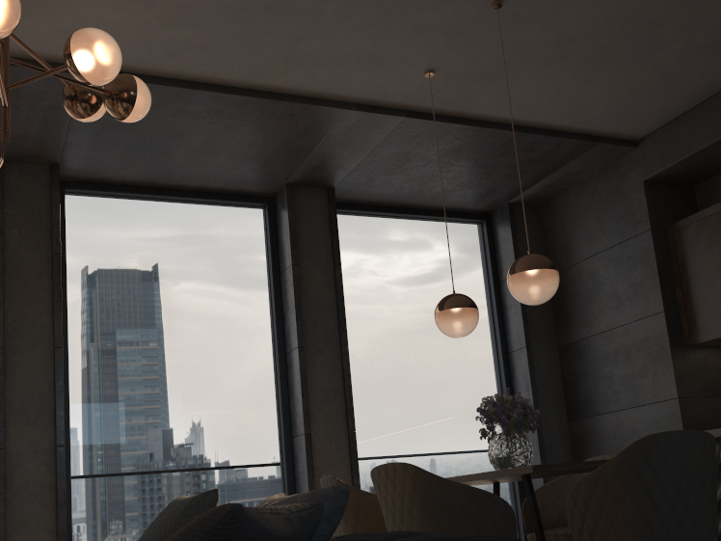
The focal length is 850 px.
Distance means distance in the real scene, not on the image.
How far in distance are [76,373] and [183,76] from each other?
2.07 metres

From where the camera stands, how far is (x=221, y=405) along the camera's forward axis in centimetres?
583

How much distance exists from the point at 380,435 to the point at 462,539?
4.53m

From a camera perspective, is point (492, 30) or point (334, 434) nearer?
point (492, 30)

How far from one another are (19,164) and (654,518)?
437cm

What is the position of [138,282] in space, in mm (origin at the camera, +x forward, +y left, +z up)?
(5850, 1514, -83)

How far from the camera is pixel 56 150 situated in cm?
539

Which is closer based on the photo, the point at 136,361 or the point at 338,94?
the point at 338,94

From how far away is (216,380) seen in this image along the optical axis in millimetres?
5867

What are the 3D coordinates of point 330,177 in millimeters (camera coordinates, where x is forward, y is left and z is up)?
(6172, 216, 657)

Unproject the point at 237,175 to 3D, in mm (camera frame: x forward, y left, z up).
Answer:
(5999, 851, 650)

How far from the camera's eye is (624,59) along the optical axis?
498 centimetres

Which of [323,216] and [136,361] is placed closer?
[136,361]

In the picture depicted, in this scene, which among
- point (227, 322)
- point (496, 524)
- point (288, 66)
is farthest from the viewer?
point (227, 322)

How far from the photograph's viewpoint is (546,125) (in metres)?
5.76

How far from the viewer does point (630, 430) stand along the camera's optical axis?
601 centimetres

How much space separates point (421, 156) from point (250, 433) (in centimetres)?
225

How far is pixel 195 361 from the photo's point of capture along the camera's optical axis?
19.2 feet

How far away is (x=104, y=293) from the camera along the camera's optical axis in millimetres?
5732

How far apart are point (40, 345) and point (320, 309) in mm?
1873

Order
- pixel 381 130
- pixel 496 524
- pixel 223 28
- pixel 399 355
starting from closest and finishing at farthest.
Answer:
pixel 496 524, pixel 223 28, pixel 381 130, pixel 399 355

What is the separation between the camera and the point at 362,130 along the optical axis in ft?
18.0

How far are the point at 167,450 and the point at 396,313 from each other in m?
2.05
